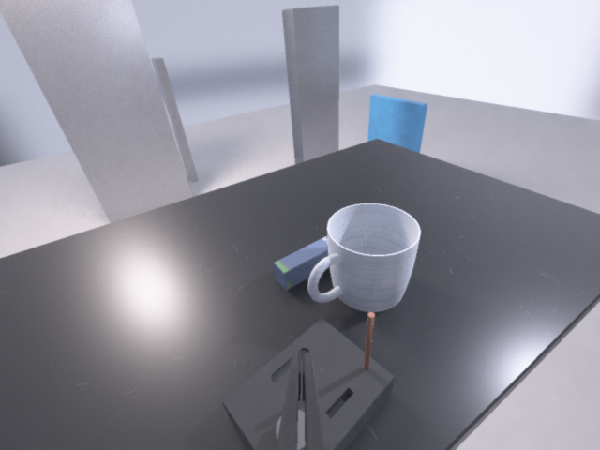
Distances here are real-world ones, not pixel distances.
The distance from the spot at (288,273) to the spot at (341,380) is 14 cm.
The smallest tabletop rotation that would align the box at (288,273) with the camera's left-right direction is 35°.
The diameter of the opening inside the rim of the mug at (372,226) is 9 cm.
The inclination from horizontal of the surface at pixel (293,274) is 89°.
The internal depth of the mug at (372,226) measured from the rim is 8 cm.
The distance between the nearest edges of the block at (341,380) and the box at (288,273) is 7 cm.
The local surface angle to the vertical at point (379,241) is 4°.
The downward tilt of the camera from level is 35°.
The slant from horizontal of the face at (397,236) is 88°.
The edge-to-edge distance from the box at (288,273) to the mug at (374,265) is 1 cm.
